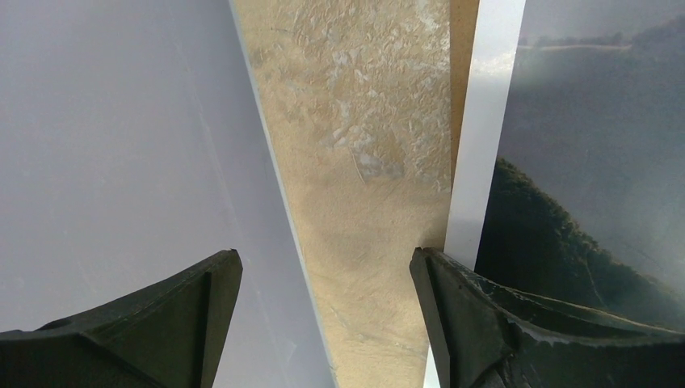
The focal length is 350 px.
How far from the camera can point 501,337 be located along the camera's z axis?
7.5 cm

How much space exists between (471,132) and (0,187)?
175 mm

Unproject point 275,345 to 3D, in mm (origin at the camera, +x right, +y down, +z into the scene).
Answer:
(-53, 108, 253)

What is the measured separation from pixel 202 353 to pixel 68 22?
14.1 centimetres

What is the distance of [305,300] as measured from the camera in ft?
0.80

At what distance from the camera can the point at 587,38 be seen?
0.307 feet

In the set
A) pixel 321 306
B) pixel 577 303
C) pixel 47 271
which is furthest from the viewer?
pixel 321 306

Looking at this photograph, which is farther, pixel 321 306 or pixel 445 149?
pixel 321 306

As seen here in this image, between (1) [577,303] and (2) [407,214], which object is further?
(2) [407,214]

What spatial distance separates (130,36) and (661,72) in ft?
0.65

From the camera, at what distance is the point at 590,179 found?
0.10 metres

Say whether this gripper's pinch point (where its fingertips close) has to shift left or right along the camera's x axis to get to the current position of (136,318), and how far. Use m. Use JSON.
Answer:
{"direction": "left", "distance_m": 0.039}

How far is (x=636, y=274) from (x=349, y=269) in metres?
0.12

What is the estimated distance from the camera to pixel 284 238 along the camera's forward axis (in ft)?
0.74

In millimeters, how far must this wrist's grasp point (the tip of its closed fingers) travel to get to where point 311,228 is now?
40

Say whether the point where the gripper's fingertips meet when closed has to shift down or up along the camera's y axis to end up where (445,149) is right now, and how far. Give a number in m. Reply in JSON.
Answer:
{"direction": "up", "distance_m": 0.043}

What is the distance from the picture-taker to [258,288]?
23.6 cm

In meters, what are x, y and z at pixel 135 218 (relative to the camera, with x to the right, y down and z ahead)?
(-0.107, 0.011, 0.173)

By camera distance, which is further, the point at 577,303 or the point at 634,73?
the point at 577,303

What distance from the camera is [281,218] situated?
21.9 cm

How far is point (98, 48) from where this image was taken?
149 millimetres

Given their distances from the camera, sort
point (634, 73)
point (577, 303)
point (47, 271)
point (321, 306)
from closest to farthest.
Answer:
point (634, 73) < point (577, 303) < point (47, 271) < point (321, 306)

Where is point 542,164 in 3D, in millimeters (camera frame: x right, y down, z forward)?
(63, -11, 111)

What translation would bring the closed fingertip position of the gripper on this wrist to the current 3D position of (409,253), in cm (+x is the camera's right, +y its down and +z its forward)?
(3.5, 0.0, 0.8)

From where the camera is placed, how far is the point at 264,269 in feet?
0.77

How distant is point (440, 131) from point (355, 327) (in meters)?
0.12

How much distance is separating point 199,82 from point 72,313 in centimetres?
12.8
